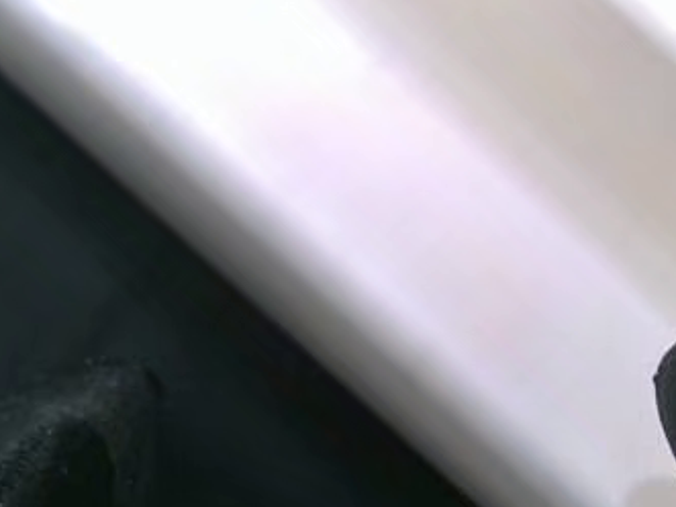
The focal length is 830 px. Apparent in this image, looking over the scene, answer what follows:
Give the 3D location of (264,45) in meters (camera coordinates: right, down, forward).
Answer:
(-0.012, -0.032, 0.131)

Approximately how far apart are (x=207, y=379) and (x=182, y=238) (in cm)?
2.1

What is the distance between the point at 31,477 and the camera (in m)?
0.070

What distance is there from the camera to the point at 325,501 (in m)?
0.112

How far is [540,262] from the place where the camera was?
129 millimetres

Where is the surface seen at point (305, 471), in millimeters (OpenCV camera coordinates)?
(-5, 30, 113)

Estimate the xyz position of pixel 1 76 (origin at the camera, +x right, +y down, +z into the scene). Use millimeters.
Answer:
(-50, -26, 123)

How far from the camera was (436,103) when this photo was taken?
136 mm

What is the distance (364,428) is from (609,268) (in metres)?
0.047

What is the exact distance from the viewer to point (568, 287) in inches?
5.04

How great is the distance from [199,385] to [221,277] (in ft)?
0.055

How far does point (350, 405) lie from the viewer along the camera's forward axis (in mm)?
119

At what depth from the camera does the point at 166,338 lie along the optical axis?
0.386 ft

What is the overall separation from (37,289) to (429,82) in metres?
0.069

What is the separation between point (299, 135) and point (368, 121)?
0.012 meters

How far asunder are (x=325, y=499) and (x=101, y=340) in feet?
0.123

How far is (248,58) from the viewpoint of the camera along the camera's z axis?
0.424 ft

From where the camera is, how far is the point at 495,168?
13.4 cm
